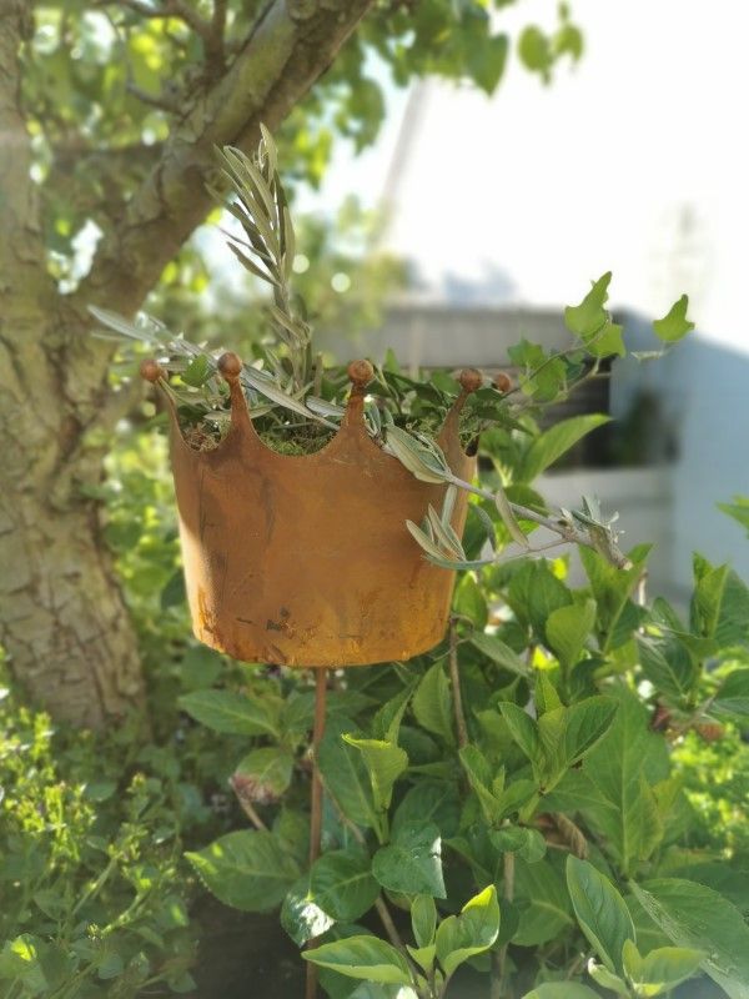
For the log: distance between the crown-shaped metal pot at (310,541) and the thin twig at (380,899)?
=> 25.2 centimetres
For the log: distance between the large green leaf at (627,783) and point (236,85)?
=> 57.7 centimetres
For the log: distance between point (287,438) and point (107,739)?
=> 41.6 centimetres
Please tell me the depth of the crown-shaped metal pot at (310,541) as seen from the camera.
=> 82.5 centimetres
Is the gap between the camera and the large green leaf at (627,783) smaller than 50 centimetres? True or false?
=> false
